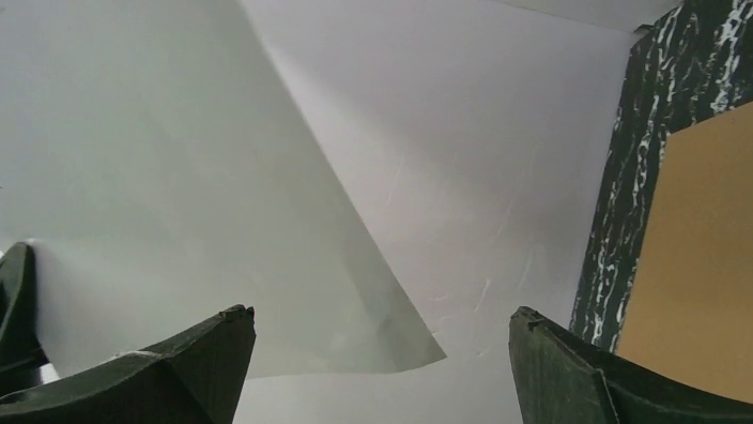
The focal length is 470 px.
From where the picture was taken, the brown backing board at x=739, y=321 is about 386 millimeters away.
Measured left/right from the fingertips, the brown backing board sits 293 millimeters right.
